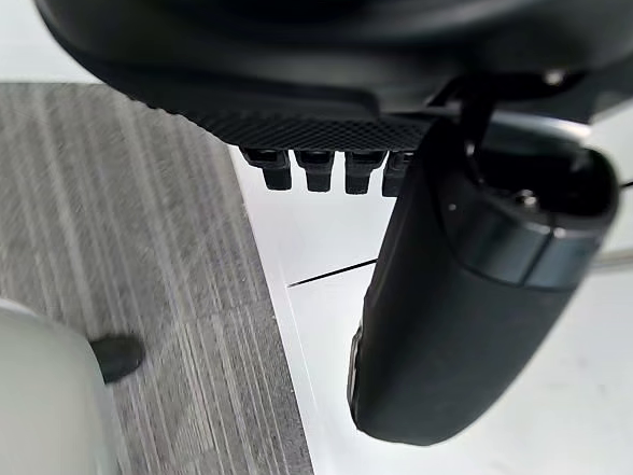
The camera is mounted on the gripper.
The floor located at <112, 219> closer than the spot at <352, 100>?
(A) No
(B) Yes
A

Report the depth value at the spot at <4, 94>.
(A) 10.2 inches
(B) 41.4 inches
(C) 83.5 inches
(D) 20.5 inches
D

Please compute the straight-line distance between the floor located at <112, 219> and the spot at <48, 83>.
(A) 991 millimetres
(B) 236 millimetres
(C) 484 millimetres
B

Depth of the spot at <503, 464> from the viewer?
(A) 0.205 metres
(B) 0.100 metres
A

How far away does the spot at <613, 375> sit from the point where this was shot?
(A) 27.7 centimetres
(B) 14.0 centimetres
B

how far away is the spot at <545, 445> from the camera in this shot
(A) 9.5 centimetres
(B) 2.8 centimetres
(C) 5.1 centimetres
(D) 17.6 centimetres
D

